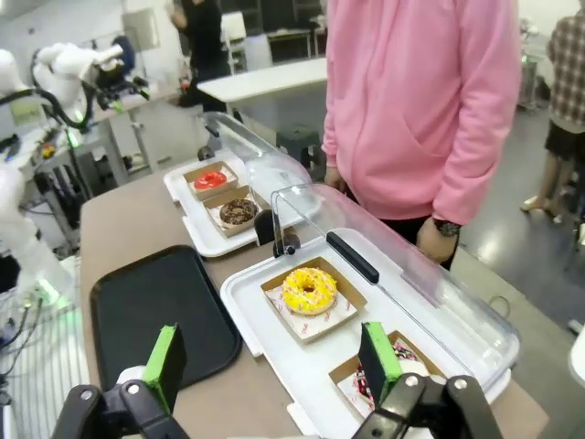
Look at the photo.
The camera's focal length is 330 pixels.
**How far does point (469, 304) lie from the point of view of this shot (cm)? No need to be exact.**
Approximately 43 centimeters.

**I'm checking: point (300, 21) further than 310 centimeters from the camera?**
Yes

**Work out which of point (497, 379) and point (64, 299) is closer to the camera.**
Should be point (497, 379).

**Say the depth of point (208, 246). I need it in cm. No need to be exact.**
About 71 centimeters from the camera.

